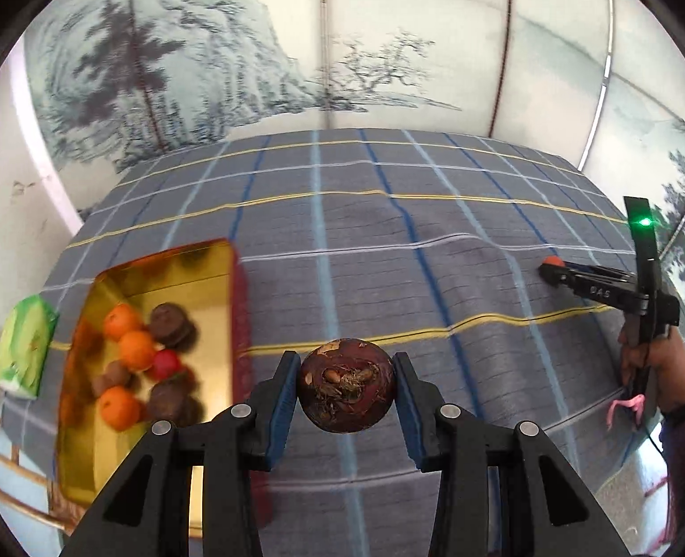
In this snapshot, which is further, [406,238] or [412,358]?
[406,238]

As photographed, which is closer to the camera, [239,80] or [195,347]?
[195,347]

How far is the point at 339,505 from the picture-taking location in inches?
5.27

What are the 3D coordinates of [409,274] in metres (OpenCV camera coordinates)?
(0.066, -0.004, 0.267)

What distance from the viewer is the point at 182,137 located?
0.61 m

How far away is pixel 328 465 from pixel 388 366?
10.8 cm

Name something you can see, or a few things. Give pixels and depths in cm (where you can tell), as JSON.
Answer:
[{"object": "dark brown fruit", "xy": [346, 389], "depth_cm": 9.4}, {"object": "green packet", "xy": [26, 345]}]

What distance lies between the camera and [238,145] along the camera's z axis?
1.754 feet

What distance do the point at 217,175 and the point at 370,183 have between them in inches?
10.79

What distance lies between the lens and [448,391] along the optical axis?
187mm

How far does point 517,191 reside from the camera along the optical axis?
1.314ft

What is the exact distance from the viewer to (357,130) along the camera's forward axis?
22.19 inches

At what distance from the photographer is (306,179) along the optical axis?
15.83 inches

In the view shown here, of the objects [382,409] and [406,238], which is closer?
[382,409]

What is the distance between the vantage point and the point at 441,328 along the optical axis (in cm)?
22.6

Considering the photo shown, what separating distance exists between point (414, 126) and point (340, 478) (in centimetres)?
80.5

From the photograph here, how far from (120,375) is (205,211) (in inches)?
10.12

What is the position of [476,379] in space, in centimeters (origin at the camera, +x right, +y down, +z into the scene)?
(10.7, 8.0, 18.9)
